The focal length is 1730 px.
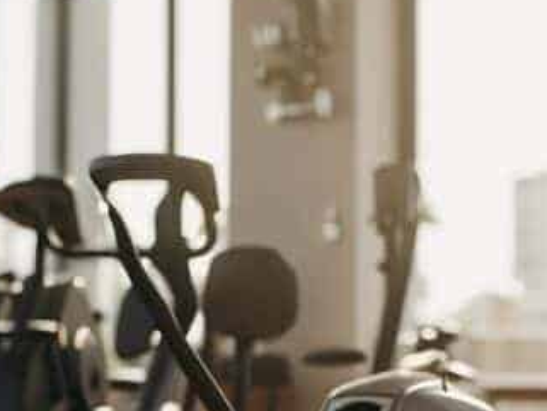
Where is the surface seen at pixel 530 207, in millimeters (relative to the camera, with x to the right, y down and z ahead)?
(947, 9, 6473)

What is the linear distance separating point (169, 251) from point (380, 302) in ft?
12.2

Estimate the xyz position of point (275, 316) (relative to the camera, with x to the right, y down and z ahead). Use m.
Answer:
(0.00, 0.29, 4.48)

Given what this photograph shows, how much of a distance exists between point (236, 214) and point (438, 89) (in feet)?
2.98

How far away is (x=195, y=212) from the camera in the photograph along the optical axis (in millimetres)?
8530

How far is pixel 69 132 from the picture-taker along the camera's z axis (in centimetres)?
820

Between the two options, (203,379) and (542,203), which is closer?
(203,379)

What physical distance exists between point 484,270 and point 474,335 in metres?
0.25

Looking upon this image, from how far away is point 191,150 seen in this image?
7.82 m

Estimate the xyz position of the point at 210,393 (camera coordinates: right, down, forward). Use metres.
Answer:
(-0.11, 0.31, 2.89)

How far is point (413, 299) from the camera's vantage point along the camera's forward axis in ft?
22.2

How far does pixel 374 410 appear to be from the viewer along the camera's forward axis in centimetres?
320

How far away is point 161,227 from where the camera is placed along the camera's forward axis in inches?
113

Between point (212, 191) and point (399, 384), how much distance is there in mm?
630

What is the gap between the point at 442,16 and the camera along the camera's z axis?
22.1 ft

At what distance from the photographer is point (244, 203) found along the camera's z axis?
21.7ft

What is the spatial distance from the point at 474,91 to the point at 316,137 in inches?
24.9

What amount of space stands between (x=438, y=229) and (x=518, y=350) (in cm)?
57

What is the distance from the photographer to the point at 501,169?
655 cm
